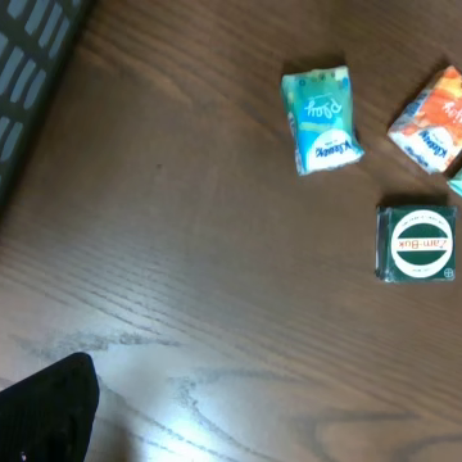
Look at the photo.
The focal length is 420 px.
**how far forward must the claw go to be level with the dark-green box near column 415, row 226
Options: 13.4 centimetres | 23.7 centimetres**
23.7 centimetres

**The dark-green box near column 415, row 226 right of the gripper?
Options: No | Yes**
Yes

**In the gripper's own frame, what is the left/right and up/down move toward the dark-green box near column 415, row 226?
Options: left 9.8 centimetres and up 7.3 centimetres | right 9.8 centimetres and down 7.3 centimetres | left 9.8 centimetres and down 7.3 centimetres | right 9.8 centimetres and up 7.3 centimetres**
right 9.8 centimetres and down 7.3 centimetres

